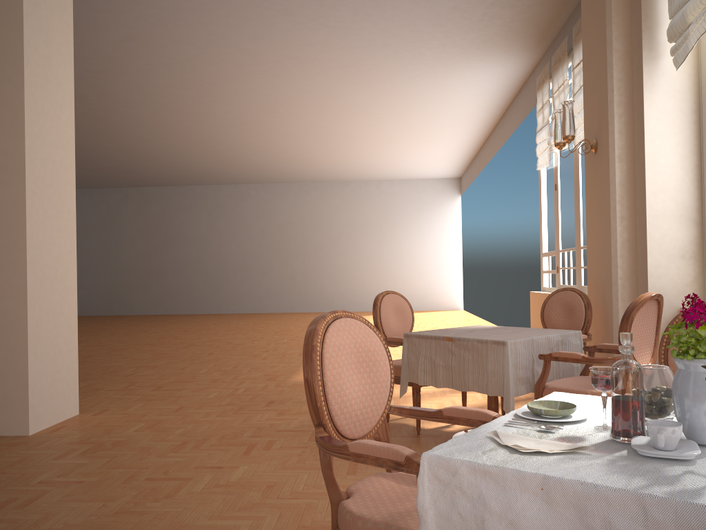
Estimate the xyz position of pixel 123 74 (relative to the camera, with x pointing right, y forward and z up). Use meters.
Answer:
(-3.30, 8.76, 2.83)

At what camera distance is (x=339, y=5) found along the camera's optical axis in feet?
21.9

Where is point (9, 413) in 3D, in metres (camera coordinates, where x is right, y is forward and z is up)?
(-2.34, 4.16, -0.96)

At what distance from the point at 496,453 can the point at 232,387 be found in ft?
16.2

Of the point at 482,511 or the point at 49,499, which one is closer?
the point at 482,511

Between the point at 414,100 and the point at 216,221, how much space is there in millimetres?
10257

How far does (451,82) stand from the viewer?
30.8ft

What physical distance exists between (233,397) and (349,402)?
3.83 m

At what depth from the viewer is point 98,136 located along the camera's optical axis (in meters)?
12.5

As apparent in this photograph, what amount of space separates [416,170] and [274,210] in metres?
4.67

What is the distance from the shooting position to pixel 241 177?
17.7m

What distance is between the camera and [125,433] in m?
4.18

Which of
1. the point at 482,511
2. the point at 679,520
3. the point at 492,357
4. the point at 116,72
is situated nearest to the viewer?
the point at 679,520

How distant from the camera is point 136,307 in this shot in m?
19.1

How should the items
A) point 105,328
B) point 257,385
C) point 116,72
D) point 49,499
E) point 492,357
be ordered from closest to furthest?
1. point 49,499
2. point 492,357
3. point 257,385
4. point 116,72
5. point 105,328

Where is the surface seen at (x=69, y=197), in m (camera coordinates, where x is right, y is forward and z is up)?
(-2.19, 4.74, 0.58)

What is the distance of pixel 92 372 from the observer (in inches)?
277

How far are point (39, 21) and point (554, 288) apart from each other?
19.8 ft

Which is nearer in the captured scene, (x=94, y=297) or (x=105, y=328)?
(x=105, y=328)

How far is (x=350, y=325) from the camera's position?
6.11ft

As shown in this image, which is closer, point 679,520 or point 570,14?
point 679,520

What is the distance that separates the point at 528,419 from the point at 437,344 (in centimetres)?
216

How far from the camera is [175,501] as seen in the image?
286cm
